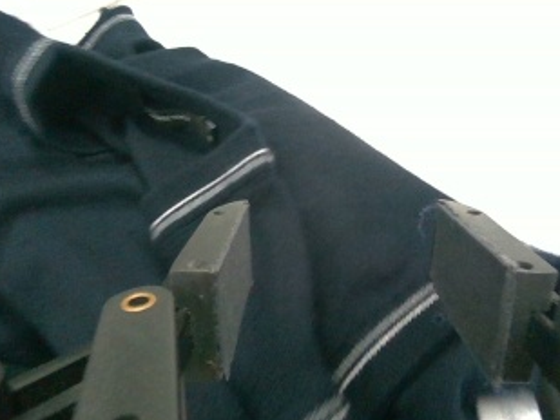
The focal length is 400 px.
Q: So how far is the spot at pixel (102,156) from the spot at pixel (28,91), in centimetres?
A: It's about 5.6 cm.
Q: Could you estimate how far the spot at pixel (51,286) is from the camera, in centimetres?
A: Roughly 21.6 cm.
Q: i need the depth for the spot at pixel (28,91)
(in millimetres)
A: Somewhere near 251 mm.
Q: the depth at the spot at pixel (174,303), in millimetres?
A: Around 75 mm.
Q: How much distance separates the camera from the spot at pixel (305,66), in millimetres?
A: It's roughly 329 mm from the lens.
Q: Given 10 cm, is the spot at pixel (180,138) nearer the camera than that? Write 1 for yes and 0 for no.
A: 0
